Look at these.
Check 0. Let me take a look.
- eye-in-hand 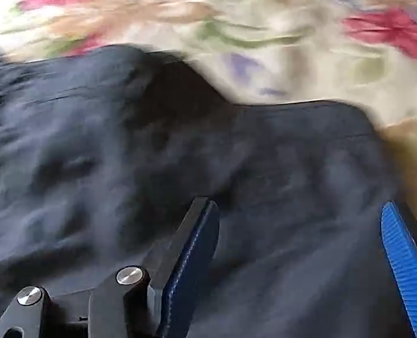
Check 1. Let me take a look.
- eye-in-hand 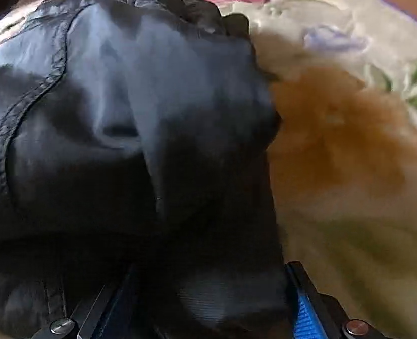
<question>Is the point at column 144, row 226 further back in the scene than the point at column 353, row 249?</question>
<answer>No.</answer>
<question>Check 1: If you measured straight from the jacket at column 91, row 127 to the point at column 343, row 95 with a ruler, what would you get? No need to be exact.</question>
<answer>8 in.</answer>
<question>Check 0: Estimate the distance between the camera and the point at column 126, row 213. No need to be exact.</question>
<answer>8 in.</answer>
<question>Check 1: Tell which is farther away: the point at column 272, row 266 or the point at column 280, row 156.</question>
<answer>The point at column 280, row 156.</answer>
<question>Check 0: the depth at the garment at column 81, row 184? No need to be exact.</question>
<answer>9 in.</answer>
